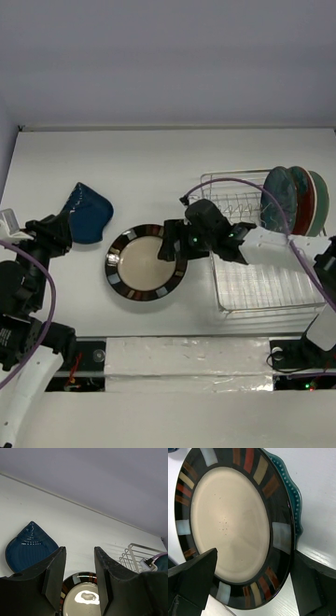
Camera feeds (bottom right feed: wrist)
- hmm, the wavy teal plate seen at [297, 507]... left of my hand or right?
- right
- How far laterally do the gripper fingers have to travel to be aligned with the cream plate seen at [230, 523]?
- left by 3.1 cm
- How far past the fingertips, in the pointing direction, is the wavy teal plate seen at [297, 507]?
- 2.7 cm
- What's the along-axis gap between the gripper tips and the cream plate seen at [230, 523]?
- 5.0 cm
